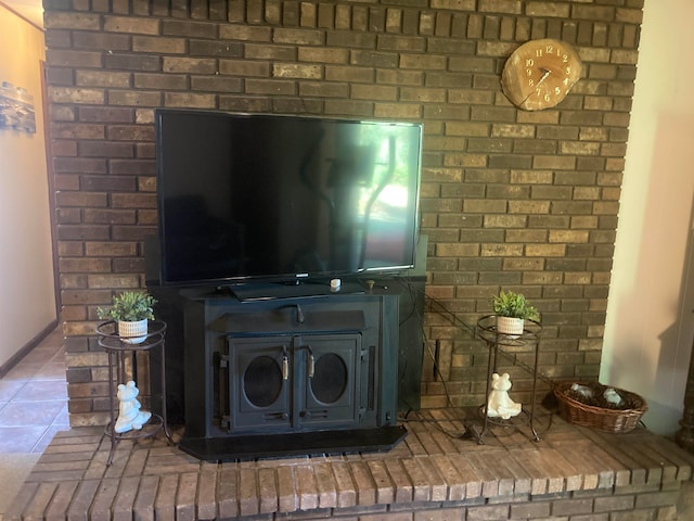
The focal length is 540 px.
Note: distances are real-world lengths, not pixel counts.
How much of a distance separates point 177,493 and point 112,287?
0.89 m

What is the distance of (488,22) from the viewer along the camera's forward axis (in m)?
2.35

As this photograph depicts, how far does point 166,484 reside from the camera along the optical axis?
1904 mm

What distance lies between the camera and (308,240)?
2156 millimetres

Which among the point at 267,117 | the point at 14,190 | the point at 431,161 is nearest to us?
the point at 267,117

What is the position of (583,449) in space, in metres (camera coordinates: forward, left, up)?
(2.24, -0.98, -0.78)

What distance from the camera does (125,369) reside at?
2312 millimetres

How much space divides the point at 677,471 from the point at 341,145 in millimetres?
1871

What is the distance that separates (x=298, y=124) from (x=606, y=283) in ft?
5.50

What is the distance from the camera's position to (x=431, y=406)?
8.46 ft

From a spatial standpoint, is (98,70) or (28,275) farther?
(28,275)

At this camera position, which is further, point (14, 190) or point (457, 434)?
point (14, 190)

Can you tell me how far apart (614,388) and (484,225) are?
1.02m

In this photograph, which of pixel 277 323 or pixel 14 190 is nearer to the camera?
pixel 277 323

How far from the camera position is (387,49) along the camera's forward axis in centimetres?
230

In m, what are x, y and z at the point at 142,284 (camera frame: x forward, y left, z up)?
(2.28, 0.86, -0.10)

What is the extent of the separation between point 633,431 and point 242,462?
1.73 metres

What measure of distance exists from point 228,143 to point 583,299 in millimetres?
1816

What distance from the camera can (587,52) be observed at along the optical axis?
2.44m

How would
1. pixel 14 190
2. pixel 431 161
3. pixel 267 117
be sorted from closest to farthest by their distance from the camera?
pixel 267 117 < pixel 431 161 < pixel 14 190

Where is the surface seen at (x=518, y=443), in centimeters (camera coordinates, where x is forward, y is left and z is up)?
(226, -72, -77)

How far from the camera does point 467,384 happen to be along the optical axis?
2.60 meters

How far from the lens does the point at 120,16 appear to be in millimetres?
2115
